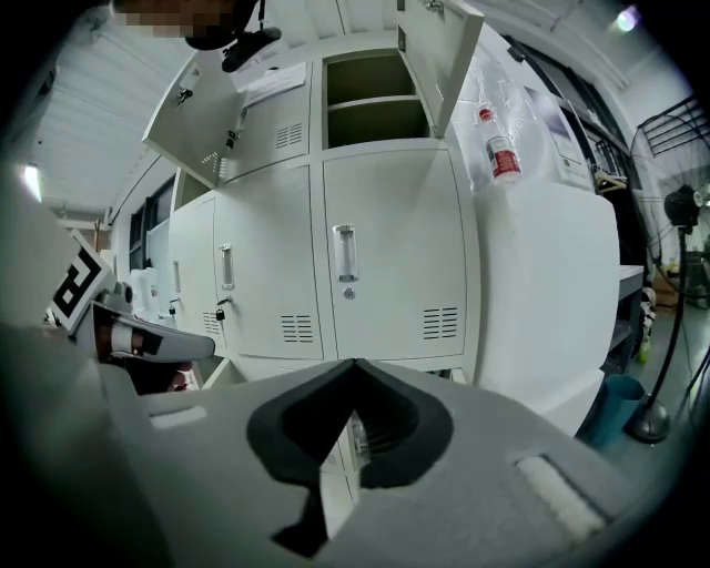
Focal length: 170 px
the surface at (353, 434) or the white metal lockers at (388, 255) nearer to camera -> white metal lockers at (388, 255)
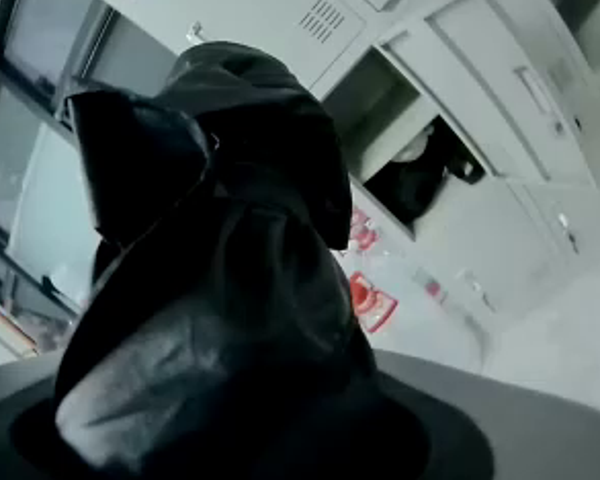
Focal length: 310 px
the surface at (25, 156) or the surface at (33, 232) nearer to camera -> surface at (25, 156)
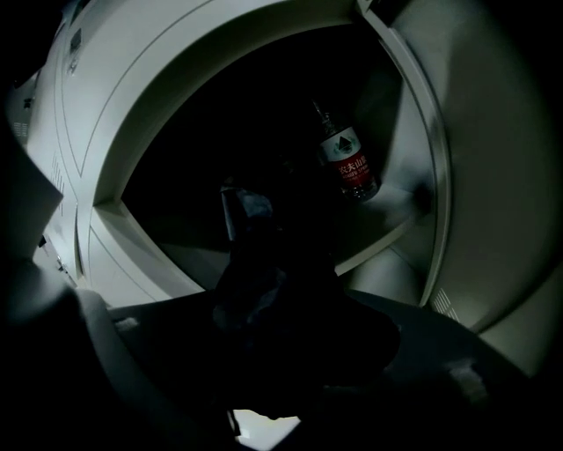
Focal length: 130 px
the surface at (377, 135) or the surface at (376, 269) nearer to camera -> surface at (377, 135)
